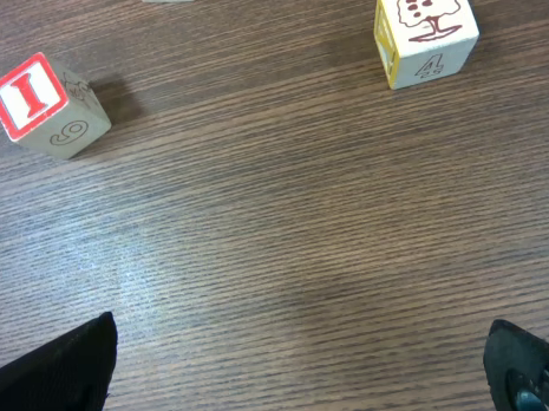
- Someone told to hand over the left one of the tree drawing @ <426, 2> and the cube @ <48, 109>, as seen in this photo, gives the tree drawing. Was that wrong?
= yes
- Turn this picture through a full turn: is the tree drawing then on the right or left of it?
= right
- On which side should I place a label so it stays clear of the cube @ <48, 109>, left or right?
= right
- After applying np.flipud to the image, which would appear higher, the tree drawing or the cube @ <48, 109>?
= the cube
